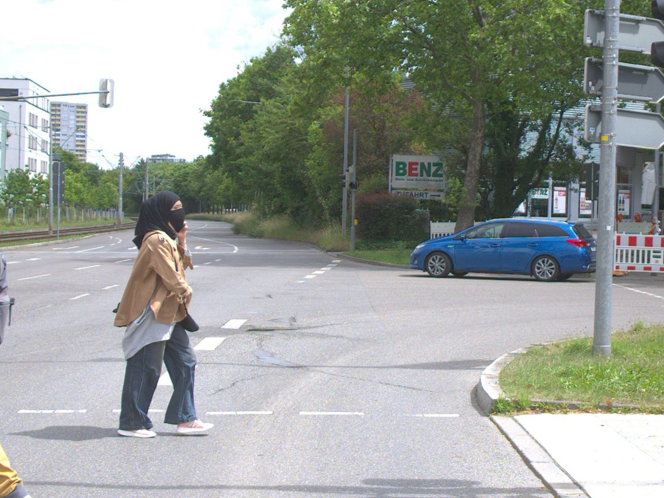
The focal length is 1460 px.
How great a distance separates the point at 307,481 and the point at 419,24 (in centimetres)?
3537

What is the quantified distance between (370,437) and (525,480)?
1.85 meters

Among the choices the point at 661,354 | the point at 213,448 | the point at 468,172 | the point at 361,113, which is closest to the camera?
the point at 213,448

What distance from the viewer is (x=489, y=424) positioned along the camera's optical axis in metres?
10.8

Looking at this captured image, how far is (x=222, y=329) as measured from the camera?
18415mm

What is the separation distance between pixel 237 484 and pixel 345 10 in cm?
3330

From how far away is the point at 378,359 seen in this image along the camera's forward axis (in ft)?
49.6

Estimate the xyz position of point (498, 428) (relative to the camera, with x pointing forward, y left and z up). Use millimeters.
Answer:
(10555, -1202, -1284)

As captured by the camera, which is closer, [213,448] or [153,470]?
[153,470]

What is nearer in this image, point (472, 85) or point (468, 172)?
point (472, 85)

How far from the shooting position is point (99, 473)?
338 inches

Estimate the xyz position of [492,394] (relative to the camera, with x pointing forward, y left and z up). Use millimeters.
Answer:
(11619, -1274, -1147)

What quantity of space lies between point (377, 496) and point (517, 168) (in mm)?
46296

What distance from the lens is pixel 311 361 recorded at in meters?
14.9

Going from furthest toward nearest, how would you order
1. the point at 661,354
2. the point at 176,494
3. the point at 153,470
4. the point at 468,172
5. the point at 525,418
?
1. the point at 468,172
2. the point at 661,354
3. the point at 525,418
4. the point at 153,470
5. the point at 176,494

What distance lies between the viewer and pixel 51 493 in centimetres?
797

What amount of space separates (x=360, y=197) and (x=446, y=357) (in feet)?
143

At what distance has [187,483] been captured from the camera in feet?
27.7

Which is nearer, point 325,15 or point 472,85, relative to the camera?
point 325,15

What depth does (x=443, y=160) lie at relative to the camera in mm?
55126

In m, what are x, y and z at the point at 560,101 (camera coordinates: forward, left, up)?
(43.55, -6.80, 4.35)

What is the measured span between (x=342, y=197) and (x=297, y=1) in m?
14.6

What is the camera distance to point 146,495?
8037 millimetres
